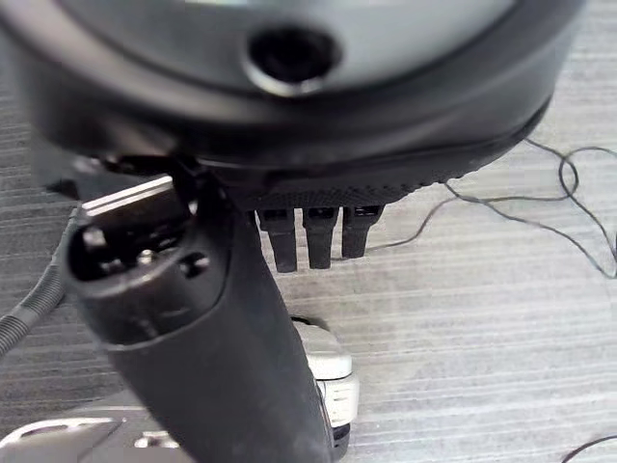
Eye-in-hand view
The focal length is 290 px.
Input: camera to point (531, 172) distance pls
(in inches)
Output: 24.2 in
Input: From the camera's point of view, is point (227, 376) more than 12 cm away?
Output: No
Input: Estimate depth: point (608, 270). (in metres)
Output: 0.579 m
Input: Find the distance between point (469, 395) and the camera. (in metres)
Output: 0.565 m
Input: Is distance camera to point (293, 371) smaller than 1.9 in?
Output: No
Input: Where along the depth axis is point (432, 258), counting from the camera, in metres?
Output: 0.606 m
